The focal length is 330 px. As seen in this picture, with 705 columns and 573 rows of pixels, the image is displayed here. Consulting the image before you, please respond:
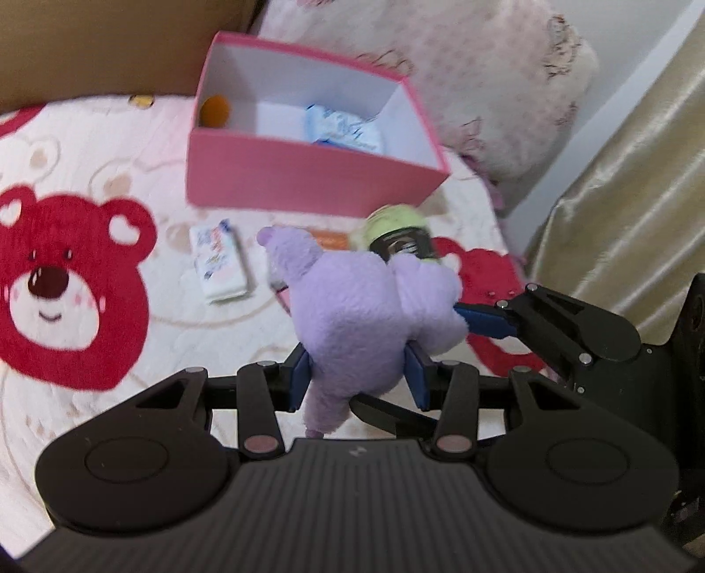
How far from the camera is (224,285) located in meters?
0.290

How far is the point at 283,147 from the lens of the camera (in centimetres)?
27.4

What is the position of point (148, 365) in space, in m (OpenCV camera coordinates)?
(-0.181, 0.080, 0.238)

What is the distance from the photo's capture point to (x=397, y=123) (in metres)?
0.458

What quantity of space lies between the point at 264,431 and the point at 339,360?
0.076m

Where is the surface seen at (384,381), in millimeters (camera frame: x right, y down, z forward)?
(13, 50, 148)

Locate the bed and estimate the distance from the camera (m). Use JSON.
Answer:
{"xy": [172, 305], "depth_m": 0.273}

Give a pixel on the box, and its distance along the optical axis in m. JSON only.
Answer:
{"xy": [344, 128], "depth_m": 0.448}

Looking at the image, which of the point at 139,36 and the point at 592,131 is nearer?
the point at 139,36

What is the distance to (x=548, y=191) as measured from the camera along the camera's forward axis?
0.881 m

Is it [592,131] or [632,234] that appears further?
[592,131]

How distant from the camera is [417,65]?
428mm

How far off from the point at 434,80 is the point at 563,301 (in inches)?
16.83

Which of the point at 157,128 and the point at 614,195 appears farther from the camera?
the point at 614,195

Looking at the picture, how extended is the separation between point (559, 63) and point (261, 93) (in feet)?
1.723

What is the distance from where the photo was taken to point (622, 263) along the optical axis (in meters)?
0.599

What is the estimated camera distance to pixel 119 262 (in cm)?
26.2

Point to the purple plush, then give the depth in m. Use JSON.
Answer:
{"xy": [361, 309], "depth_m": 0.139}

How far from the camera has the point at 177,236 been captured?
30.5 cm

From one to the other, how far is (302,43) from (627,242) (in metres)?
0.787
